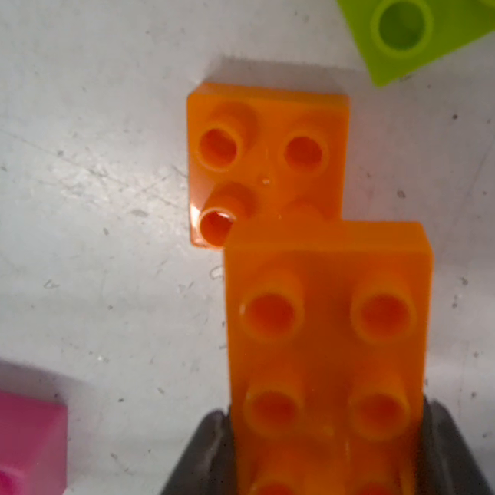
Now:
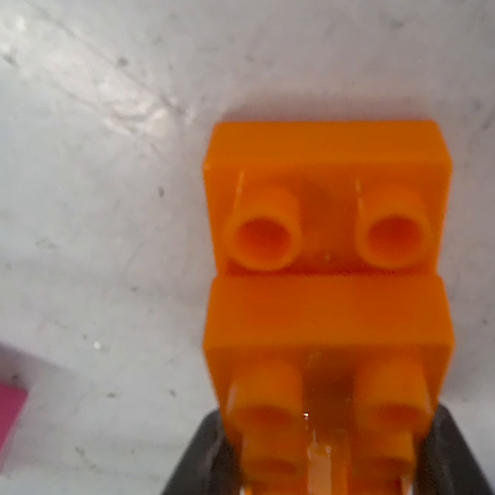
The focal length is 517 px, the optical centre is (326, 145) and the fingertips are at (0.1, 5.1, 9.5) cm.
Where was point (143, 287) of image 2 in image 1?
[116, 304]
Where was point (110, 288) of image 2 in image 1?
[96, 310]
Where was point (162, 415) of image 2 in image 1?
[159, 412]
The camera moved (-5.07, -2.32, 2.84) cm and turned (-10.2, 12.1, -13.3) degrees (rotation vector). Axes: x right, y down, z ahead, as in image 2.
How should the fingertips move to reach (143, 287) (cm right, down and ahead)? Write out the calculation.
In image 1: (116, 304)
Lens distortion: small
Without the rotation = (116, 304) rotated by (10.2, -12.1, 13.3) degrees = (-40, 151)
Disparity in x = -40 - 143 = -183 px
Pixels from centre = -40 - 326 = -366 px
Depth = (focal length · move right - pixels from centre · move ahead) / disparity = (517 · (-5.07) - (-366) · 2.84) / (-183) = (-2621.19 - (-1039.44)) / (-183) = -1581.75 / (-183) = 8.6 cm
Right of the camera ≈ -3.1 cm
Down from the camera ≈ 2.2 cm
Offset = (right, down, depth) - fingertips = (-3.1, 2.2, 8.6) - (0.1, 5.1, 9.5) = (-3.2, -2.9, -0.9) cm
Would the fingertips close on that exact spot? no
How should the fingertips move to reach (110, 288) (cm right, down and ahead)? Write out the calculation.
In image 1: (96, 310)
Lens distortion: small
Without the rotation = (96, 310) rotated by (10.2, -12.1, 13.3) degrees = (-65, 153)
Disparity in x = -65 - 110 = -175 px
Pixels from centre = -65 - 326 = -391 px
Depth = (focal length · move right - pixels from centre · move ahead) / disparity = (517 · (-5.07) - (-391) · 2.84) / (-175) = (-2621.19 - (-1110.44)) / (-175) = -1510.75 / (-175) = 8.6 cm
Right of the camera ≈ -3.6 cm
Down from the camera ≈ 2.2 cm
Offset = (right, down, depth) - fingertips = (-3.6, 2.2, 8.6) - (0.1, 5.1, 9.5) = (-3.7, -2.9, -0.9) cm
Would the fingertips close on that exact spot? no
